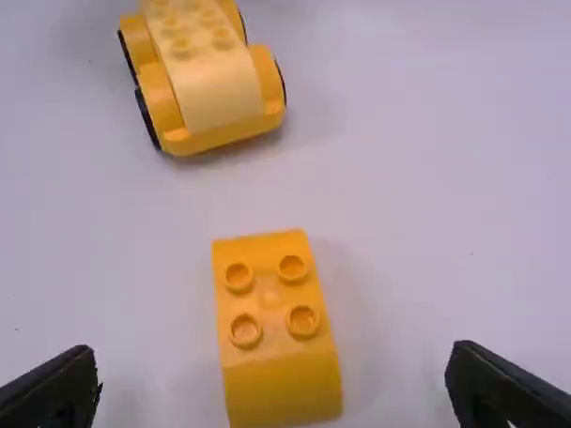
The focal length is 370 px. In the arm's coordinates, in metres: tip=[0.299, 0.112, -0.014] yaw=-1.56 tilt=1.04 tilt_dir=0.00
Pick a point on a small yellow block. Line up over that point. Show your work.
Small yellow block: pixel (271, 328)
Going straight down, the gripper lands at: (274, 368)
Gap right in the image ≈ -0.001 m
Gap up in the image ≈ 0.010 m
Image right, in the arm's axes = (cos(yaw), sin(yaw)) = (cos(-1.56), sin(-1.56)) = (0.011, -1.000)
Image up, in the arm's axes = (-sin(yaw), cos(yaw)) = (1.000, 0.011)
Move = gap right × image right + gap up × image up = -0.001 × (0.011, -1.000) + 0.010 × (1.000, 0.011) = (0.010, 0.001) m
New position = tip + move = (0.299, 0.112) + (0.010, 0.001) = (0.309, 0.113) m
Distance to move = √(0.010² + 0.001²) = 0.010 m
Lined up before moving (within 0.02 m)? 0.010 < 0.02, so yes
